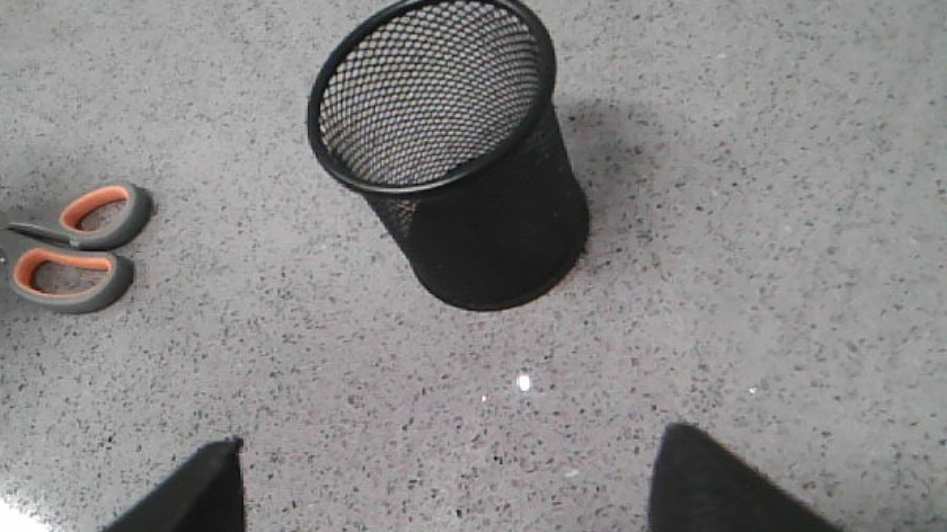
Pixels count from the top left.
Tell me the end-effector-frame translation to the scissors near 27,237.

left 22.6 cm / down 5.5 cm / forward 30.7 cm

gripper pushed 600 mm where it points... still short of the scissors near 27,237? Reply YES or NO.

NO

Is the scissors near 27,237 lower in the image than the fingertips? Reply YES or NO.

NO

